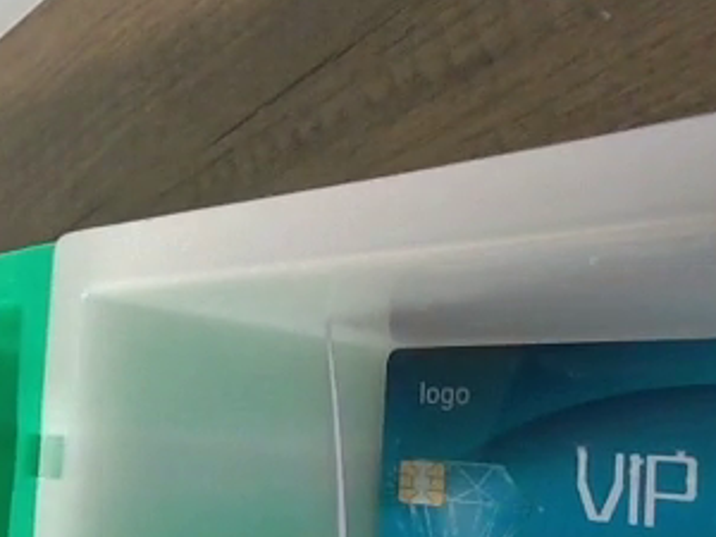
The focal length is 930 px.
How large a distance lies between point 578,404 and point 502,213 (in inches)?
2.72

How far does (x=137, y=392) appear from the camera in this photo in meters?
0.146

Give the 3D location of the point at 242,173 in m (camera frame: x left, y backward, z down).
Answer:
(0.030, -0.248, -0.024)

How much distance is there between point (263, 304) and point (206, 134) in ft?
0.420

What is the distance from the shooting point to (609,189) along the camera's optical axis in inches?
3.54

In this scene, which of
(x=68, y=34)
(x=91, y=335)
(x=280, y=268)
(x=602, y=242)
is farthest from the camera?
(x=68, y=34)

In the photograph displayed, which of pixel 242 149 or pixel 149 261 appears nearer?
pixel 149 261

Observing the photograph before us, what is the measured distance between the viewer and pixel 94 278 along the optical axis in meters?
0.142

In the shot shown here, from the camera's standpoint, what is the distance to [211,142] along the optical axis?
25.8 centimetres

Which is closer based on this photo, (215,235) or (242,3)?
(215,235)

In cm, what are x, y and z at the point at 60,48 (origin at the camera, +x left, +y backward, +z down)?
(10.2, -32.5, -7.4)

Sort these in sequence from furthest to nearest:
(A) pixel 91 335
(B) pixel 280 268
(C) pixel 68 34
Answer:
(C) pixel 68 34, (A) pixel 91 335, (B) pixel 280 268

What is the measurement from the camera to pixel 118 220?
0.285m

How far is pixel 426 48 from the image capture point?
8.31 inches

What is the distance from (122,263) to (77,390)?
0.069 feet

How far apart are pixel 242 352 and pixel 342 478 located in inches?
1.29

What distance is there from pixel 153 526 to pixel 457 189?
0.261ft

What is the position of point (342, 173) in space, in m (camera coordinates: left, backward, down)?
(0.004, -0.223, -0.022)

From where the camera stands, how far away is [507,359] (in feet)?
0.551

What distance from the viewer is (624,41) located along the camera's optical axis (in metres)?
0.178

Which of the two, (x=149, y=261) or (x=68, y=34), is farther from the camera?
(x=68, y=34)

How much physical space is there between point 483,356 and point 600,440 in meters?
0.028

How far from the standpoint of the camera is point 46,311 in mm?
154
